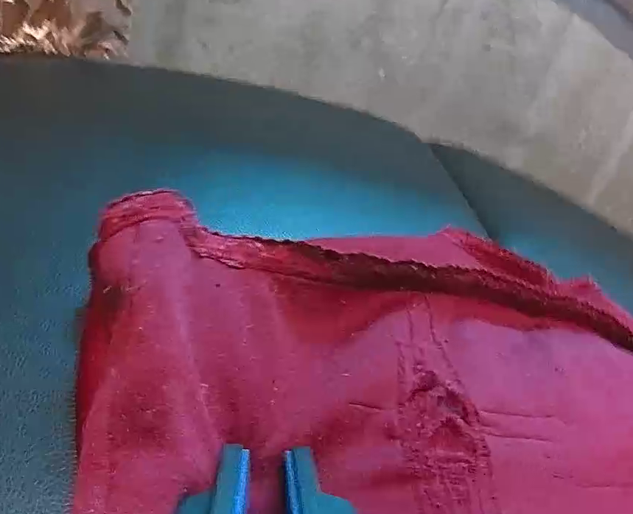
Depth reading at the surface at [540, 180]? Roughly is fine. Say it as you would aloud.
Six hundred ninety millimetres.
Depth reading at the surface at [119, 345]? Roughly is fine. Say it as you would aloud.
One hundred thirteen millimetres.
Depth reading at the surface at [305, 91]? Roughly is fine. Say it as you would aloud.
Six hundred ten millimetres.
Depth reading at the surface at [107, 278]? Roughly is fine. Say it as you would aloud.
One hundred thirty-one millimetres.
Depth reading at the surface at [522, 293]? Roughly is fine. Say it as you would aloud.
Two hundred thirteen millimetres.
Depth reading at the surface at [296, 138]? Roughly is fine. Say it as you would aloud.
Three hundred forty-four millimetres.
Next, the distance between the surface at [301, 144] and the surface at [107, 278]. Roughly is fine. Say it as you would aloud.
Two hundred thirty-one millimetres.
